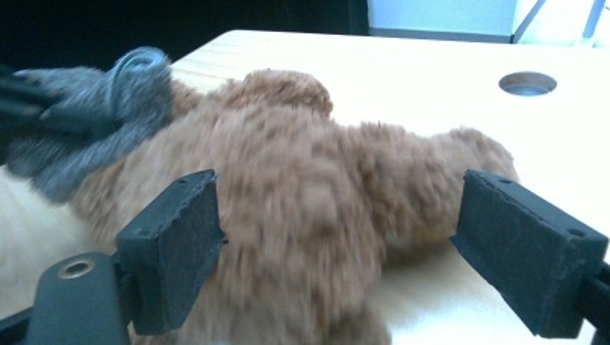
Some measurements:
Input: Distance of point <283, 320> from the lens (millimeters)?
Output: 158 mm.
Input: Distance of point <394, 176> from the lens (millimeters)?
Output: 179 mm.
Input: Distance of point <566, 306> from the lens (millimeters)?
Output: 65 mm.
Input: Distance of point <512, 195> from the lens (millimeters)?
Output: 76 mm.
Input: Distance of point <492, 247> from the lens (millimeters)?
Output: 81 mm.
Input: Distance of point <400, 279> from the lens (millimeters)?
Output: 211 mm.
